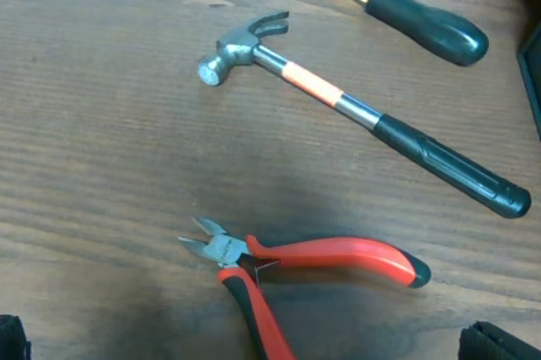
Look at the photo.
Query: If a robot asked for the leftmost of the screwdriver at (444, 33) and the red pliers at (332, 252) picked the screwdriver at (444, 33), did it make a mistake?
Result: yes
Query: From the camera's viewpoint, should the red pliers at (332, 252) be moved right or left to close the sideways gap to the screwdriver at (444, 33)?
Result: right
